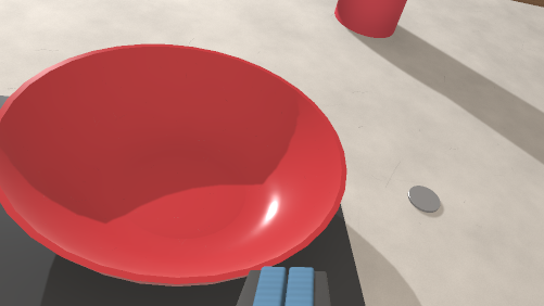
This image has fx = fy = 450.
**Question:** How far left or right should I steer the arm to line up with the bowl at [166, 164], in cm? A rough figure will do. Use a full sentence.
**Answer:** Taken left-right from the claw, the bowl at [166, 164] is located 8 centimetres to the left.

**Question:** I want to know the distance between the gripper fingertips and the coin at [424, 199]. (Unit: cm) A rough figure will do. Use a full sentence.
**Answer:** From the fingertips, the distance to the coin at [424, 199] comes to 20 centimetres.

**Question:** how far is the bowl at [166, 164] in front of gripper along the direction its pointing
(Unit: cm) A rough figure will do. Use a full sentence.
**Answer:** Along where the gripper points, the separation between its tips and the bowl at [166, 164] is 15 centimetres.

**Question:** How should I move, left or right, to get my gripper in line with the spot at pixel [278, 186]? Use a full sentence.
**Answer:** Compared with the jaws, the spot at pixel [278, 186] is off to the left.

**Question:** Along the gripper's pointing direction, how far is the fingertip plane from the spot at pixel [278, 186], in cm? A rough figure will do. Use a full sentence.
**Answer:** Only counting the approach direction, the spot at pixel [278, 186] is forward of the fingertip plane by 15 centimetres.

